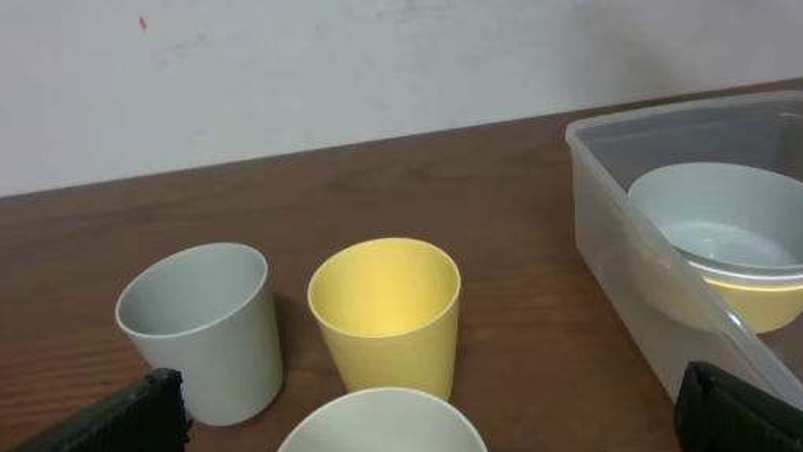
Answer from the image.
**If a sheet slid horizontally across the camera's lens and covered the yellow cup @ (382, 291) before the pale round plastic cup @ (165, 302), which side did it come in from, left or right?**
right

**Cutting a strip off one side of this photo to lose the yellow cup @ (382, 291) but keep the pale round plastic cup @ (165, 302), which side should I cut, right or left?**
right

